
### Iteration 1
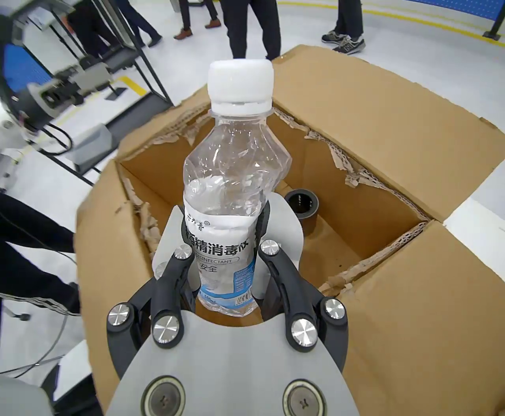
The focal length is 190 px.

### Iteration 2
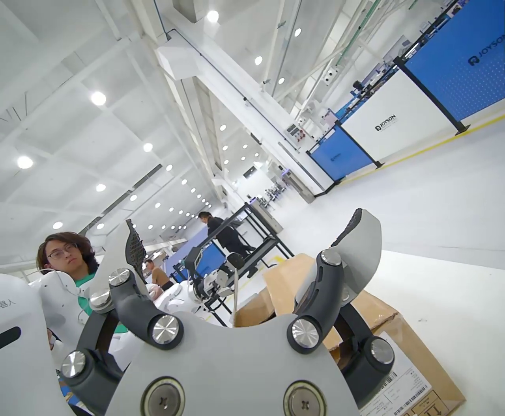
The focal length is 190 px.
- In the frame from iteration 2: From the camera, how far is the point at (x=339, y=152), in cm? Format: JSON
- {"result_cm": 378}
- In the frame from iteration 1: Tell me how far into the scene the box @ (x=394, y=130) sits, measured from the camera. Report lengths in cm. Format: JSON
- {"result_cm": 17}
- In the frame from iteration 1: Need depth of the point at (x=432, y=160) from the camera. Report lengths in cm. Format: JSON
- {"result_cm": 15}
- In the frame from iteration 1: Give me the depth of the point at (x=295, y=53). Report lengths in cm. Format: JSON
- {"result_cm": 27}
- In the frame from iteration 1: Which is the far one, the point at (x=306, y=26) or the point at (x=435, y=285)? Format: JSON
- {"result": "point at (x=306, y=26)"}
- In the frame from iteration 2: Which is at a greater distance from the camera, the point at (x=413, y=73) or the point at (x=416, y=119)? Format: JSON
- {"result": "point at (x=416, y=119)"}
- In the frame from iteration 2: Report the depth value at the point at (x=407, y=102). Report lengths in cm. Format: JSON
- {"result_cm": 223}
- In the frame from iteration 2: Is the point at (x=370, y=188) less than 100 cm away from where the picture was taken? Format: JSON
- {"result": false}
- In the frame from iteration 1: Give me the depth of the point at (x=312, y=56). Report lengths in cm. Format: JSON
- {"result_cm": 26}
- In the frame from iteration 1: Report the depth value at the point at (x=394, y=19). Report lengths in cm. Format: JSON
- {"result_cm": 163}
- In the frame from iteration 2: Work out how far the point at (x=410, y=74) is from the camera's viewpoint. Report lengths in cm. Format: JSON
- {"result_cm": 201}
